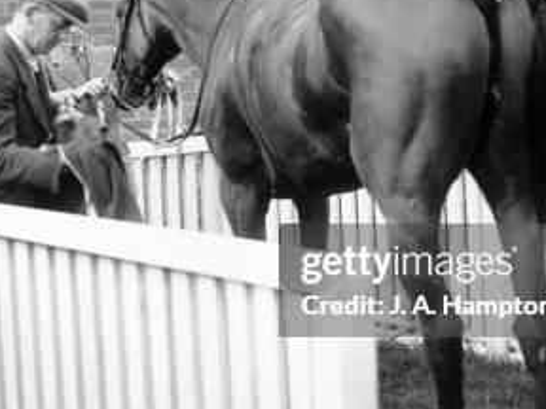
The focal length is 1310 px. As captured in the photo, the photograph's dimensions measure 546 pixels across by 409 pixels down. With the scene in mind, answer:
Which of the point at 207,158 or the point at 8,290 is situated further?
the point at 207,158

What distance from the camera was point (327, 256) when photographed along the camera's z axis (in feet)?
11.4

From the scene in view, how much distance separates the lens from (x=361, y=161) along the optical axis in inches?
172

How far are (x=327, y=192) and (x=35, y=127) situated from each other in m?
1.26

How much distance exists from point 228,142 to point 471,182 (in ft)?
6.70

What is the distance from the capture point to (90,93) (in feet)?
19.7

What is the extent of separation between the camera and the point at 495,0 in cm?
441

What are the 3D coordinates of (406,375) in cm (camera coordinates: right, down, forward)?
(62, 80, 622)

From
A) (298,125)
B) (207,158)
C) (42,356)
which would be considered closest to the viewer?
(42,356)

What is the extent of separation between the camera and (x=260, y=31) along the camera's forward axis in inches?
210

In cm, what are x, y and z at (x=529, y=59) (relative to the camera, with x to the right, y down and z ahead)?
(86, -49, 445)

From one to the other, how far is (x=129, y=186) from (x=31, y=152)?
0.48 meters

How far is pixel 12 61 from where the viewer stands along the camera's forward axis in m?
5.25

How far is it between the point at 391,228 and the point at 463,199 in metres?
2.78

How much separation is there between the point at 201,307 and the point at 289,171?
5.70 ft

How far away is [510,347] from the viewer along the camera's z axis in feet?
22.2

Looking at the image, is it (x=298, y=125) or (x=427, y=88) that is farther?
(x=298, y=125)

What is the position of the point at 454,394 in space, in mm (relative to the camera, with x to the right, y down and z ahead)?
(584, 617, 4342)

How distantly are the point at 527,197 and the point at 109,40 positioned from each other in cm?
835

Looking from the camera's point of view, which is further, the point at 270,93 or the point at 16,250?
the point at 270,93

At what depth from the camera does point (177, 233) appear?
3.63 metres

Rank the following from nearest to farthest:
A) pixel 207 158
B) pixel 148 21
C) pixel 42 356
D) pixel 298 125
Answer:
1. pixel 42 356
2. pixel 298 125
3. pixel 148 21
4. pixel 207 158

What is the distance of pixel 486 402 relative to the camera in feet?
19.2
